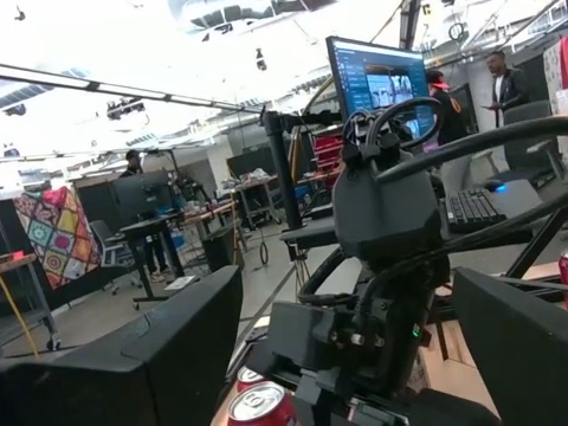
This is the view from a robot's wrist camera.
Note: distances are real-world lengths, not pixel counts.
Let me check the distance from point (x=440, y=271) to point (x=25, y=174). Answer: 228.6 in
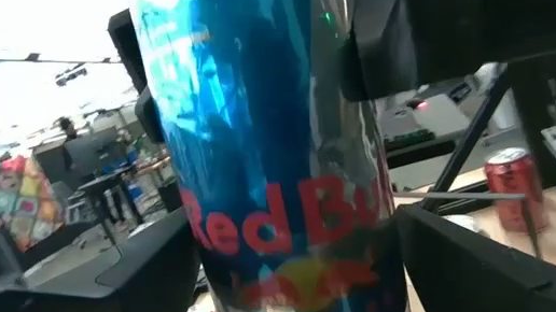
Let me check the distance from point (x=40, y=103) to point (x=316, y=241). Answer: 225.4 in
